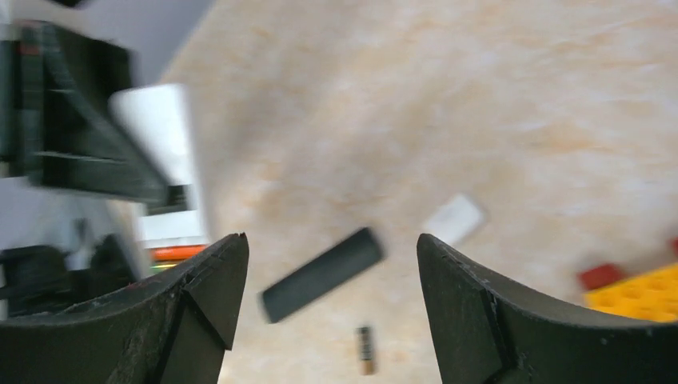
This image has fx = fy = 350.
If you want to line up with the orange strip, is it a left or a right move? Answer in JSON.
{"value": "left"}
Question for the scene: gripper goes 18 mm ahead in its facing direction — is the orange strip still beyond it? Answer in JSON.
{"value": true}
